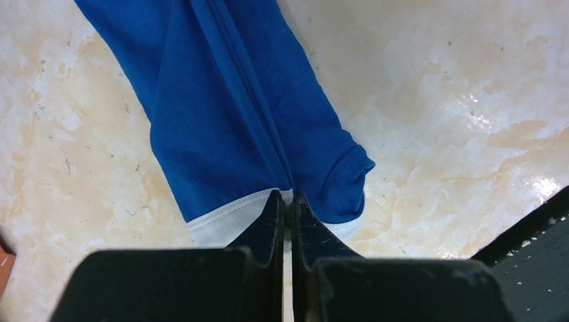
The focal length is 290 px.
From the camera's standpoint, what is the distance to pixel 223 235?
0.17m

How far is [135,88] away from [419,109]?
16.6 cm

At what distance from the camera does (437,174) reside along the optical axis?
0.555ft

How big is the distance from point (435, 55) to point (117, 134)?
0.639 ft

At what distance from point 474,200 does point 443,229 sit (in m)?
0.03

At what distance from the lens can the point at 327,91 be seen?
164mm

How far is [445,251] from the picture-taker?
0.18 m

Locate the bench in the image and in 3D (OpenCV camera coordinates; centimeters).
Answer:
(436,100), at (8.1, -3.3, 15.9)

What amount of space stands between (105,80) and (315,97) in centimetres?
12.9

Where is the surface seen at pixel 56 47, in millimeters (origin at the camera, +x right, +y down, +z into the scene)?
(-141, -69, 174)

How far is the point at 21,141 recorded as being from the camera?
19.2cm

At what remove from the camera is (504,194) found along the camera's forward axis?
16.8 cm

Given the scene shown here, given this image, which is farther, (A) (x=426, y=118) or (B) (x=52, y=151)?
(B) (x=52, y=151)

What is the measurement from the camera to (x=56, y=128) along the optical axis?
0.19 m

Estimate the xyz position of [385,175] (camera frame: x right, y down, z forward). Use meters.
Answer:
(0.057, 0.009, 0.173)

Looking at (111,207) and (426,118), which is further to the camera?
(111,207)

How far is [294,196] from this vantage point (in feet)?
0.43
